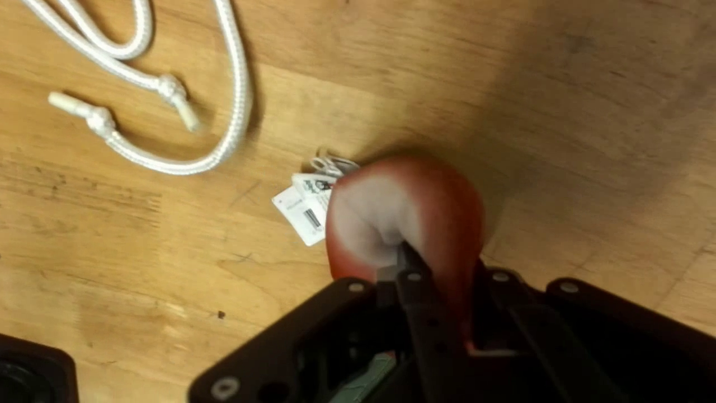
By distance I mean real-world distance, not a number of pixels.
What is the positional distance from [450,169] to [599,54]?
0.073m

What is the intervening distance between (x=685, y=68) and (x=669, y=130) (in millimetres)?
25

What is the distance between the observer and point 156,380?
0.280m

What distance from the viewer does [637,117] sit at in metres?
0.170

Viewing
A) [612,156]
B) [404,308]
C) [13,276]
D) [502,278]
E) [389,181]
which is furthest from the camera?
[13,276]

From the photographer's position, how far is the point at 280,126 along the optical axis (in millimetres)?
188

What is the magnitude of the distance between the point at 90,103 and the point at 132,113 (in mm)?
20

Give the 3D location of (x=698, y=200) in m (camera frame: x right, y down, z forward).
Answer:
(0.151, -0.002, 0.182)

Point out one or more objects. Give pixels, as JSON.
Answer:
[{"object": "thin white string", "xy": [241, 78]}]

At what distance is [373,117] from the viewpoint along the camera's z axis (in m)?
0.182

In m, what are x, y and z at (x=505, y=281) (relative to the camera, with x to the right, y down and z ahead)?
(0.044, 0.023, 0.125)

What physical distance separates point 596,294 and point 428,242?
0.050 m

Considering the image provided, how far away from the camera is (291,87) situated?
0.590ft

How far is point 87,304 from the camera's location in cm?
25.4

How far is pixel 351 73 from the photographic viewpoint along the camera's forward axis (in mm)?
174

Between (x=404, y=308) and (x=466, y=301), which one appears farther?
(x=466, y=301)

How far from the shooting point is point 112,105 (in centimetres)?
19.3

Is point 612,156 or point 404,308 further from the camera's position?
point 612,156
